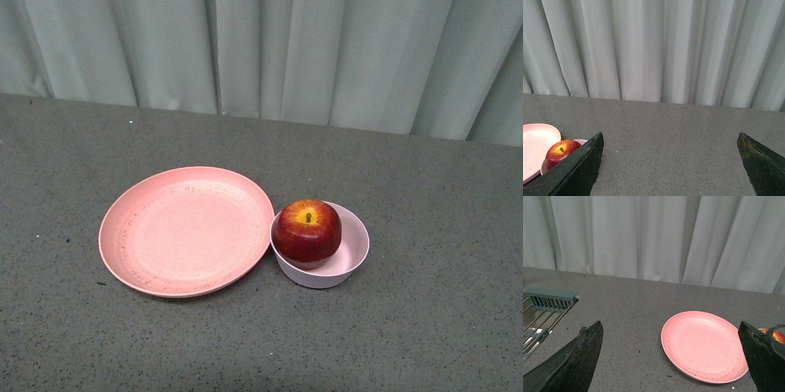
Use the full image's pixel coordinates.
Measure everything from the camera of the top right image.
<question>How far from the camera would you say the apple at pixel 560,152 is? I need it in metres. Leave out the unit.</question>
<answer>0.348</answer>
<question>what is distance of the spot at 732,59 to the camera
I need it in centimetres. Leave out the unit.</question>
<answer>63.1</answer>
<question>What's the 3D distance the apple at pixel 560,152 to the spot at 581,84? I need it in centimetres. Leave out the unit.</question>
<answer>38.6</answer>
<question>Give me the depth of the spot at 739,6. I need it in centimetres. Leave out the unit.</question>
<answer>51.5</answer>
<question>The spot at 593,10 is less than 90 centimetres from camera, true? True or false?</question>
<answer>true</answer>
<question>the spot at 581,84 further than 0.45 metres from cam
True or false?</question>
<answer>true</answer>
